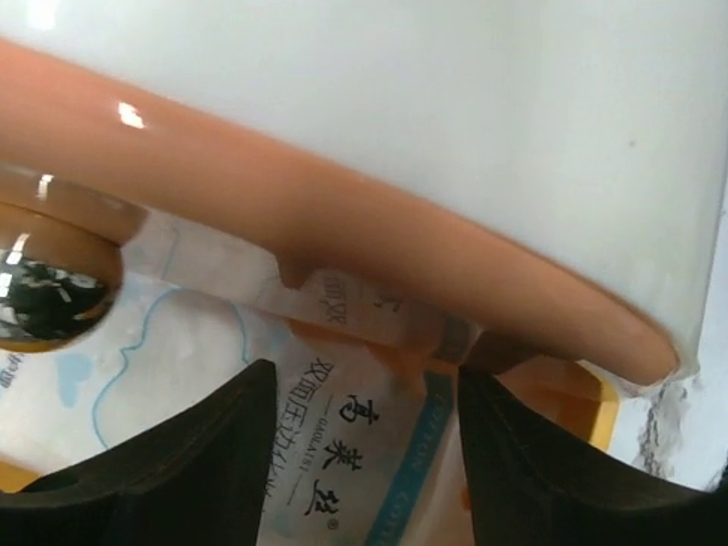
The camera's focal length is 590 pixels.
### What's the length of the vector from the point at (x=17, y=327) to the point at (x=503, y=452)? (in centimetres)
7

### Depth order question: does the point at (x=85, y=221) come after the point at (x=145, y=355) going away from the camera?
no

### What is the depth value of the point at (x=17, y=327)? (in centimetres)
8

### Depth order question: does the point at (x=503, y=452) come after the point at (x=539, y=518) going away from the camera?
yes

